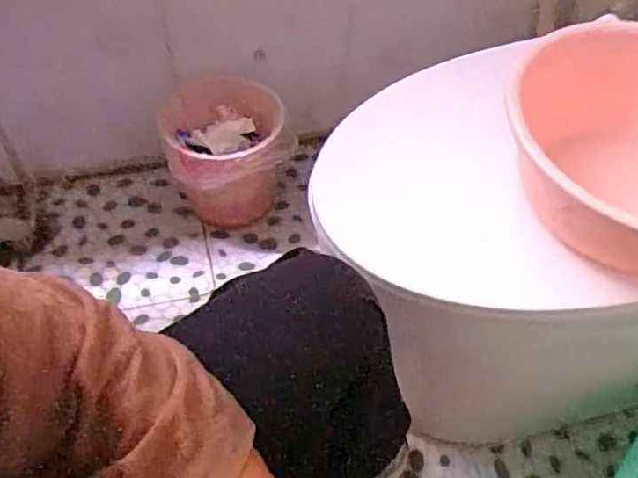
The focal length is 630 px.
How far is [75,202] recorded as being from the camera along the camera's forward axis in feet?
3.876

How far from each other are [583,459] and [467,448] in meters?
0.162

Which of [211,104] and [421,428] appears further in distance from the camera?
[211,104]

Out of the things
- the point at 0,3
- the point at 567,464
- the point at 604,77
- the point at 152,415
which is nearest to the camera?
the point at 152,415

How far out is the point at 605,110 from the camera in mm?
659

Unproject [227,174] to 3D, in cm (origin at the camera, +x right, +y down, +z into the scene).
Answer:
(-14.5, -10.2, 100.9)

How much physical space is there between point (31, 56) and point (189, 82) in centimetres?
25.2

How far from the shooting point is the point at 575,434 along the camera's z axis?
90.7 cm

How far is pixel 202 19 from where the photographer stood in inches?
46.23

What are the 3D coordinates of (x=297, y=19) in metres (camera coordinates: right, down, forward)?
(-0.040, -0.421, 1.218)

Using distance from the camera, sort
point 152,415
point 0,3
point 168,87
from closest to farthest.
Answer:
point 152,415 → point 0,3 → point 168,87

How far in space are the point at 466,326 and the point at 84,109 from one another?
746 millimetres

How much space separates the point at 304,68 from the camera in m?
1.319

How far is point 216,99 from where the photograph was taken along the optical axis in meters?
1.129

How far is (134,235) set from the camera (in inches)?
45.96

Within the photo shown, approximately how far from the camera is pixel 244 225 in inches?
46.13

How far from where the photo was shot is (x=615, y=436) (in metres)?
0.896

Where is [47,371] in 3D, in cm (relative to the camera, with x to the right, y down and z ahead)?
(-15.5, 7.6, 36.9)

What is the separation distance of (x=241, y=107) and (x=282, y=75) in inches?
9.24

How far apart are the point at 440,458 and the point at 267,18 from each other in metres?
0.840

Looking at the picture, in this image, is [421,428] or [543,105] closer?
[543,105]

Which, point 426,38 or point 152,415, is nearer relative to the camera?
point 152,415

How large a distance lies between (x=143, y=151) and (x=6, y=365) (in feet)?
2.863
